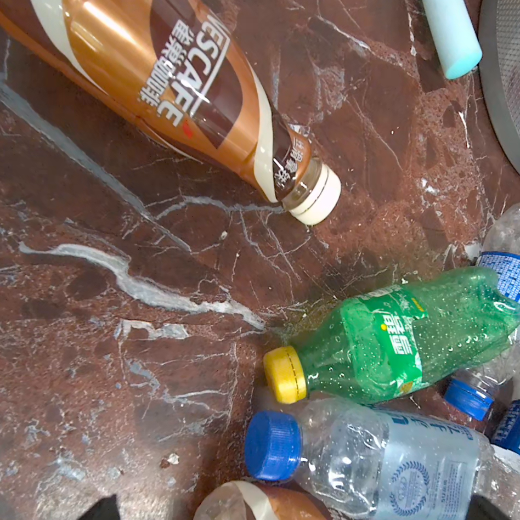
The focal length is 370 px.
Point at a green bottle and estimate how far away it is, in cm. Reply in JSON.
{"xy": [397, 337], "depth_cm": 20.2}
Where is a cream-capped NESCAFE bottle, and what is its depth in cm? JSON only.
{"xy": [134, 40], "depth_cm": 13.8}
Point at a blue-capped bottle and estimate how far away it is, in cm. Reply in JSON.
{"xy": [390, 465], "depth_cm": 20.0}
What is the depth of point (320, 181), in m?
0.202
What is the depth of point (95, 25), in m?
0.133
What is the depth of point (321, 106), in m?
0.240
